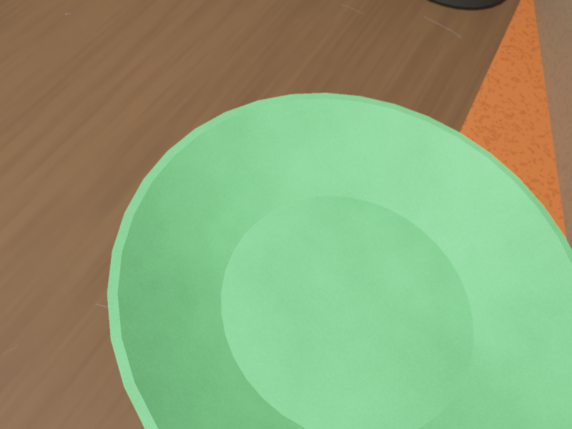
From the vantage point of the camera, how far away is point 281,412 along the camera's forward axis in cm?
18.9

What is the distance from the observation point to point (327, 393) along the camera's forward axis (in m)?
0.195

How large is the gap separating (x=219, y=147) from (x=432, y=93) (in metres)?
0.121

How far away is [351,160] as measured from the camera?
0.787 feet

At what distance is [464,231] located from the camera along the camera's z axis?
234mm

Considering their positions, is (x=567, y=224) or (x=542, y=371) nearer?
(x=542, y=371)

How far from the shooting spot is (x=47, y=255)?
20.8 cm

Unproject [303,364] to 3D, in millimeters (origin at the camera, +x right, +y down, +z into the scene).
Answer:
(6, 50, 199)

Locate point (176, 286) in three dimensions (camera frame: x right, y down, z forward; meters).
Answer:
(-0.036, 0.024, 0.196)

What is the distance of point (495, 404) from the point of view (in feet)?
0.651

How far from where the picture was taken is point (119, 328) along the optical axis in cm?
17.3

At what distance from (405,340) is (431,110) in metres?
0.120

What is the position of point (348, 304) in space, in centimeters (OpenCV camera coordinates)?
(2.2, 3.2, 21.4)

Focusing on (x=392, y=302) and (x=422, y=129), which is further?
(x=422, y=129)

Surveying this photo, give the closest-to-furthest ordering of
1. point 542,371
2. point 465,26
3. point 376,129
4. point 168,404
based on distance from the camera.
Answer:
point 168,404 → point 542,371 → point 376,129 → point 465,26

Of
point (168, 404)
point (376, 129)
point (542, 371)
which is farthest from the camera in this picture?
point (376, 129)

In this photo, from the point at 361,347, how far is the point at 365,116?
3.61 inches

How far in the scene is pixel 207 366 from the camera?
0.616 ft

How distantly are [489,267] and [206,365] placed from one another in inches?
4.45

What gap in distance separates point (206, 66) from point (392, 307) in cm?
13.5

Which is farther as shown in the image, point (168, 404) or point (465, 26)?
point (465, 26)

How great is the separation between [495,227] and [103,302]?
0.148m

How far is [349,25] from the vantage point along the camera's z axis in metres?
0.301
